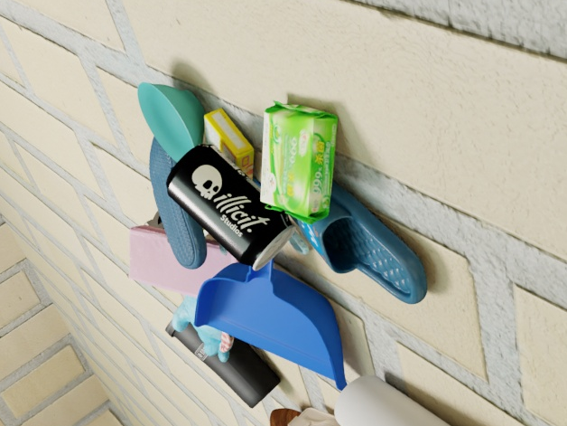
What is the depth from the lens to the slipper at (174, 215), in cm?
115.6
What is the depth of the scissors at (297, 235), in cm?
103.4
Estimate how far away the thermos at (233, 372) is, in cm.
146.5
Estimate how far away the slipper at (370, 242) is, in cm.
88.0
